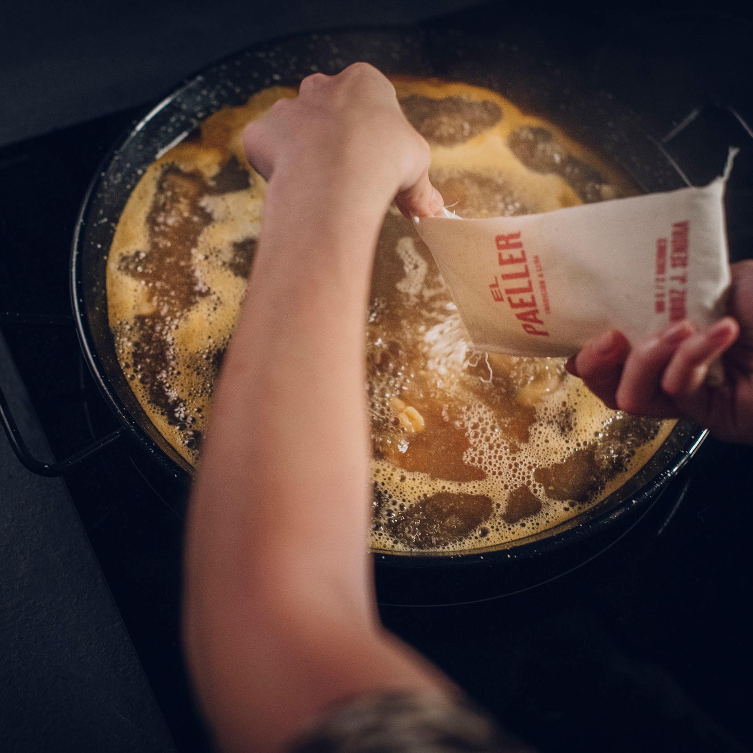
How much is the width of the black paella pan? 0.370 metres
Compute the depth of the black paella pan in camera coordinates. 0.436 metres
